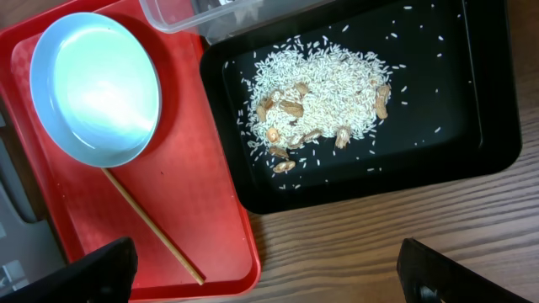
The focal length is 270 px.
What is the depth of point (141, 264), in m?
0.402
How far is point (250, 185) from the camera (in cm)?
32.8
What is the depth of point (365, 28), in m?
0.274
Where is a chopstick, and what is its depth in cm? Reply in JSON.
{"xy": [119, 186], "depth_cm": 37.5}
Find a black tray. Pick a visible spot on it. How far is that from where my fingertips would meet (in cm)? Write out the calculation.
Where the fingertips would meet: pixel (266, 251), depth: about 9.5 cm
Black tray: pixel (474, 147), depth: about 27.8 cm
Ahead = object depth - fingertip depth = 27.8 - 9.5 = 18.3 cm
Right of the fingertips: about 21.4 cm
Down from the fingertips: about -3.8 cm
Straight-line distance = sqrt(ahead^2 + right^2 + down^2) = sqrt(18.3^2 + 21.4^2 + (-3.8)^2) = 28.4 cm
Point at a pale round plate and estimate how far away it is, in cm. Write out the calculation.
Location: (96, 91)
Opposite edges: (55, 22), (135, 156)
Size in the image = sqrt((135 - 55)^2 + (156 - 22)^2) = 156 px
Physical size: about 18.3 cm
Depth = focal length * physical size / size in the image = 270 * 18.3 / 156 = 31.7 cm
